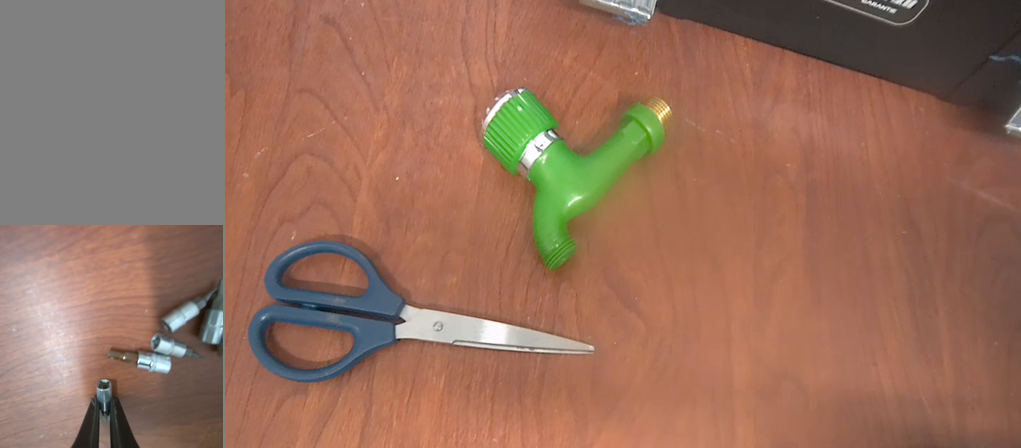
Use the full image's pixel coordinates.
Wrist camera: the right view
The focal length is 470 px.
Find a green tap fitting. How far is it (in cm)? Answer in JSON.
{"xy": [569, 172], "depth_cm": 24.4}
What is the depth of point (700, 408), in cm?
24.0
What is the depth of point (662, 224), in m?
0.266
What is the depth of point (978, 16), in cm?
24.2
